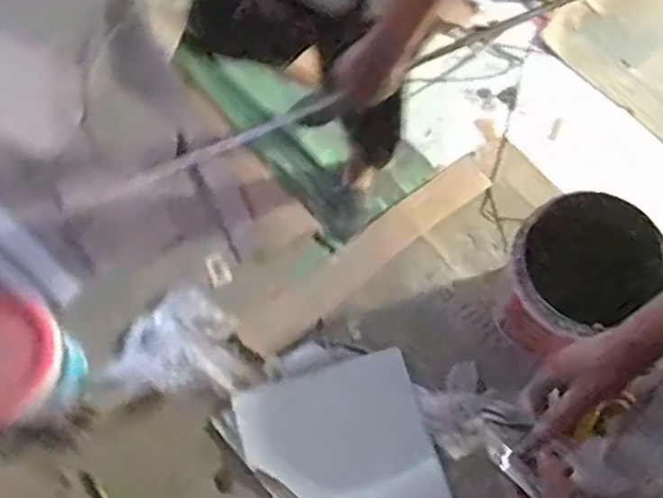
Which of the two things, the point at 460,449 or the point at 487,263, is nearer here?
the point at 460,449

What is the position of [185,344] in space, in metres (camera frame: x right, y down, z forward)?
(-0.360, 0.236, 1.676)

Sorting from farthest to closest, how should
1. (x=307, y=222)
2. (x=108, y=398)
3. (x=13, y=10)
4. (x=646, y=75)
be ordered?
1. (x=13, y=10)
2. (x=646, y=75)
3. (x=307, y=222)
4. (x=108, y=398)

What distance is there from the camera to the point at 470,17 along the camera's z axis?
2147mm

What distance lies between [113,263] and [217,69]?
0.622 metres

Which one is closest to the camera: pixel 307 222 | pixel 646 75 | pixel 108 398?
pixel 108 398

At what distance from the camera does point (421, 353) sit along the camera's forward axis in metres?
1.753

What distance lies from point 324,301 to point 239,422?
1.221 feet

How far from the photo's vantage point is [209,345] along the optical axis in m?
1.692

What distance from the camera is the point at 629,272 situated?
1554 mm

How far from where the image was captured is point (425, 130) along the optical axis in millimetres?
2001

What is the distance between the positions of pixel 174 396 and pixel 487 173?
42.99 inches

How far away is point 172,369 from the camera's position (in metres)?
1.635

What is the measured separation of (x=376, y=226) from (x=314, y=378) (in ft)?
1.416

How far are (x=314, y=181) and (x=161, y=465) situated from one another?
2.677 feet

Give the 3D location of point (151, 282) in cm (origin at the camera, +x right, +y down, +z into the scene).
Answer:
(-46.7, 8.8, 175.5)

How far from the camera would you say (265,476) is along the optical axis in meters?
1.611

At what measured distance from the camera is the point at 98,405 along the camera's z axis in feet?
5.205

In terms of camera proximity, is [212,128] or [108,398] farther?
[212,128]

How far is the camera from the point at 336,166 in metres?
1.856

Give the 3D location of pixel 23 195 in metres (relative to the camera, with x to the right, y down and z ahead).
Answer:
(-0.853, -0.149, 1.873)

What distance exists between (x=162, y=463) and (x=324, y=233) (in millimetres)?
699
